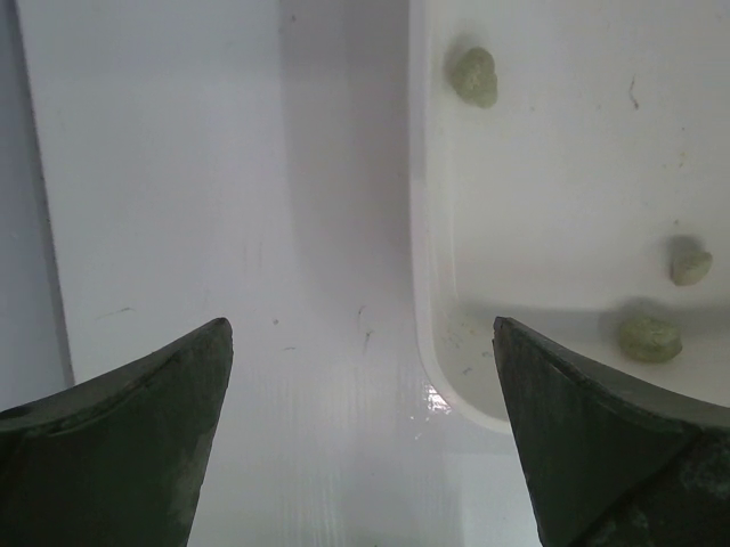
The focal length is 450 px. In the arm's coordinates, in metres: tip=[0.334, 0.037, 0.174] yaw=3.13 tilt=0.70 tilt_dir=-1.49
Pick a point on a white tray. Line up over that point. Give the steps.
White tray: pixel (553, 198)
Where the gripper would land: (384, 260)
Offset right in the image: about 0.110 m
Offset up in the image: about 0.040 m
Image right, in the arm's axes = (cos(yaw), sin(yaw)) = (cos(3.13), sin(3.13)) = (-1.000, 0.012)
Image up, in the arm's axes = (-sin(yaw), cos(yaw)) = (-0.012, -1.000)
Move = offset right * image right + offset up * image up = 0.110 * (-1.000, 0.012) + 0.040 * (-0.012, -1.000) = (-0.110, -0.039) m
New position = tip + move = (0.334, 0.037) + (-0.110, -0.039) = (0.224, -0.002) m
Distance to move = sqrt((-0.110)^2 + (-0.039)^2) = 0.117 m
Lined up already (within 0.02 m)? 0.117 >= 0.02, so no
